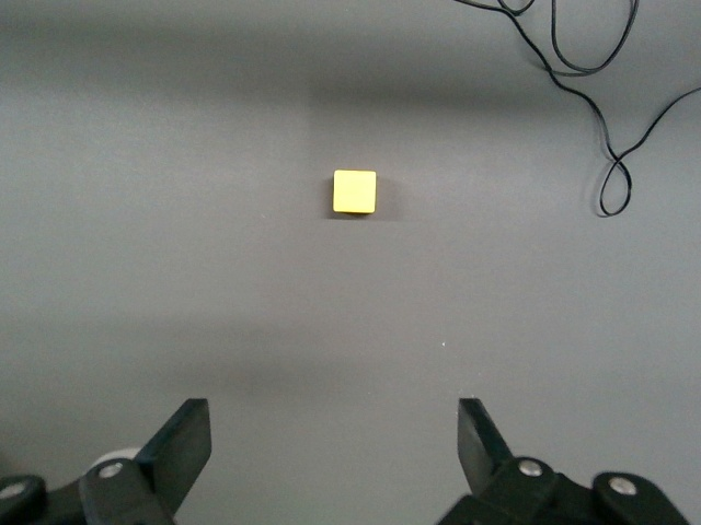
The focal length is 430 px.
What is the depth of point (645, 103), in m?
0.54
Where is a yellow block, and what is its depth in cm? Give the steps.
Pixel: (354, 186)
Edges: (353, 213), (355, 171)
Apparent size = sqrt((355 - 353)^2 + (213 - 171)^2) = 42 px
Real size ≈ 5.1 cm
Depth = focal length * real size / apparent size = 430 * 5.1 / 42 = 52.2 cm
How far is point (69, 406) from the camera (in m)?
0.61
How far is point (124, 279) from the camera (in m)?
0.59
